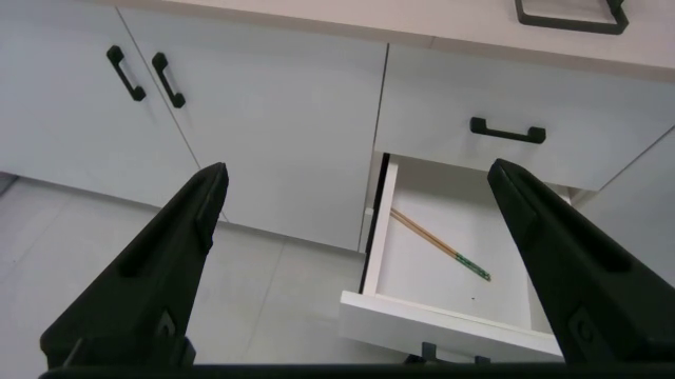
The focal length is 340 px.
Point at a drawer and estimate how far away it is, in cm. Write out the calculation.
Position in the image: (603, 114)
Edges: (382, 101), (655, 140)
Size in the image = √((655 - 382)² + (140 - 101)²) = 276 px
Physical size ≈ 37.5 cm
Depth = focal length × physical size / size in the image = 340 × 37.5 / 276 = 46.2 cm
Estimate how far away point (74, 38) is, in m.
0.58
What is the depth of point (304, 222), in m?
0.89
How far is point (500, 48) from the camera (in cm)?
39.8
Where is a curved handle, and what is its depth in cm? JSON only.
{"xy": [160, 62], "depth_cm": 56.1}
